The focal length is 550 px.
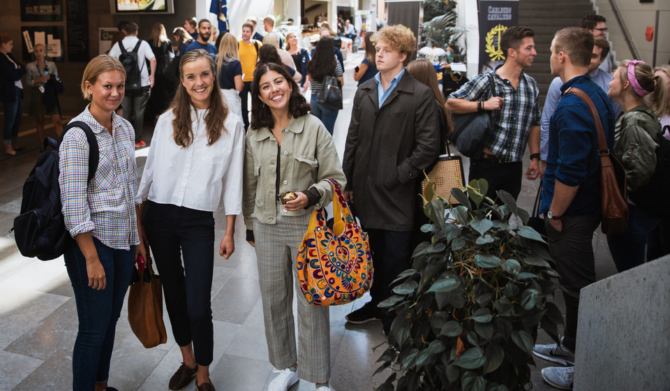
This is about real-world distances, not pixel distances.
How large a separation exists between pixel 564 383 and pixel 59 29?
12.1m

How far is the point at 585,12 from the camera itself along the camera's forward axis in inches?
504

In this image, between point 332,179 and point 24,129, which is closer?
point 332,179

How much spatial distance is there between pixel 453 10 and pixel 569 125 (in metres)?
9.29

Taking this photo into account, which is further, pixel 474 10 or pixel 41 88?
pixel 474 10

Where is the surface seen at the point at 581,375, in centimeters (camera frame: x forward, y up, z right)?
(224, -73, 100)

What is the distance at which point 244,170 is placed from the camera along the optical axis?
2949mm

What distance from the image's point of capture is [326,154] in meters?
2.86

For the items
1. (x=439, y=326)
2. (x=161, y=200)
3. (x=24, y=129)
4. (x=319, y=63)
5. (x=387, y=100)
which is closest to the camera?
(x=439, y=326)

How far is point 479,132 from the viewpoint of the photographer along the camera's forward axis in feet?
12.1

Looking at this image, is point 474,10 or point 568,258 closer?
point 568,258

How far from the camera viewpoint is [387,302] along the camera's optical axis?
7.09ft

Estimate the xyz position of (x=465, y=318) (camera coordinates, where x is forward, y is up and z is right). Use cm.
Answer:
(198, -44, 46)

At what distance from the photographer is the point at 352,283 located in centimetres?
270

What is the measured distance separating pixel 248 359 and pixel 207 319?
0.60 meters

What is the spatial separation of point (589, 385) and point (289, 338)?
1522 mm

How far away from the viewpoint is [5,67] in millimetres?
7664

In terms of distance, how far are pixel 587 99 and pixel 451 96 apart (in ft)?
3.69

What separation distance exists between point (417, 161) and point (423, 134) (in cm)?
17

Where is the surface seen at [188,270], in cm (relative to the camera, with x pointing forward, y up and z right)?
(281, -38, -75)

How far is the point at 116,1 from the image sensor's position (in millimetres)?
11141

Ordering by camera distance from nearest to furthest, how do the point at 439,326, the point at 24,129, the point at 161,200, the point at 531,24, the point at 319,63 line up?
the point at 439,326 < the point at 161,200 < the point at 319,63 < the point at 24,129 < the point at 531,24

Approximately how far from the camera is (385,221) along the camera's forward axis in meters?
3.42
